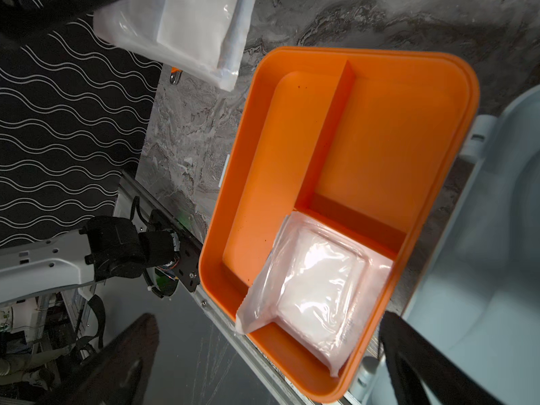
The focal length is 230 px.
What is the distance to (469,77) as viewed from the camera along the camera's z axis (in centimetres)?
11.6

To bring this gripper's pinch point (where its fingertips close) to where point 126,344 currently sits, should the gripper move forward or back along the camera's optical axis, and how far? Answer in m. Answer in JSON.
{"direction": "back", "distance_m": 0.019}

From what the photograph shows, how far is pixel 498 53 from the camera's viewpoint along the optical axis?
20.2cm

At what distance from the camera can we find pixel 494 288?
0.431ft

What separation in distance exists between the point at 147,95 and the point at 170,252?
40.9cm

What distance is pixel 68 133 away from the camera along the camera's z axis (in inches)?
20.36

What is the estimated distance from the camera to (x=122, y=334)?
8.1cm

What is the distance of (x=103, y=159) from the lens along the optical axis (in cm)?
58.7

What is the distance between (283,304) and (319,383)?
0.057 meters

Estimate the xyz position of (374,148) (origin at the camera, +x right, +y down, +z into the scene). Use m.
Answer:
(0.076, -0.037, 0.163)

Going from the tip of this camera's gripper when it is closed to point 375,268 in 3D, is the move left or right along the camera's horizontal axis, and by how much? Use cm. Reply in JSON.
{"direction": "right", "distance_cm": 7.0}

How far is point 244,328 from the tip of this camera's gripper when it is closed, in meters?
0.096

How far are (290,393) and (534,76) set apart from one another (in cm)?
41.0

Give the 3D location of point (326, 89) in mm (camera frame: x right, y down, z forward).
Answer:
(46, -87, 185)

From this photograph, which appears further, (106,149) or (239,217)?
(106,149)

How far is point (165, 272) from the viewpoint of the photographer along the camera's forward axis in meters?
0.465

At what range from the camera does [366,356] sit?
0.151 metres

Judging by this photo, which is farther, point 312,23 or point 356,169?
point 312,23

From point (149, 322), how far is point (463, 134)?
17.0 centimetres

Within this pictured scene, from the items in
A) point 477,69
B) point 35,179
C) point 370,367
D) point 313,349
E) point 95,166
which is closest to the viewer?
point 370,367

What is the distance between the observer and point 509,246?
0.417 feet

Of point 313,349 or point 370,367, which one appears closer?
point 370,367

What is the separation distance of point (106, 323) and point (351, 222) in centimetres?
75.7

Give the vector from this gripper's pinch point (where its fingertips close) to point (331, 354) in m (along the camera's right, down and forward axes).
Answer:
(0.044, 0.057, 0.074)

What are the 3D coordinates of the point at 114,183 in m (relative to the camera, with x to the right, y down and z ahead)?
(-0.428, -0.051, 0.627)

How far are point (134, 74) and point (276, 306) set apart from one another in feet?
2.044

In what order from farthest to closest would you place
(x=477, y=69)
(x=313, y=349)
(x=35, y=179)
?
(x=35, y=179) > (x=477, y=69) > (x=313, y=349)
